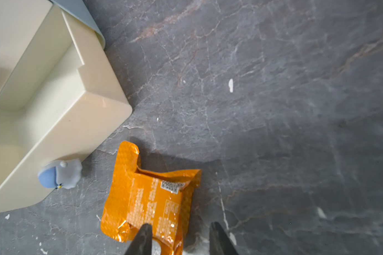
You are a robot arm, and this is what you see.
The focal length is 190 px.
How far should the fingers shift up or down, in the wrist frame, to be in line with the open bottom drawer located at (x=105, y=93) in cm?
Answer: up: 4.5 cm
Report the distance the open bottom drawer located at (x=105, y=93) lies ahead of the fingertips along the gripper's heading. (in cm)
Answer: approximately 6.9 cm
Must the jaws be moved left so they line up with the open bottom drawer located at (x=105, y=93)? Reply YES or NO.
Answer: YES
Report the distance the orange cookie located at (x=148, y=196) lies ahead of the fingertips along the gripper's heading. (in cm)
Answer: approximately 2.8 cm
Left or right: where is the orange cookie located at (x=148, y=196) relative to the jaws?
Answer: left
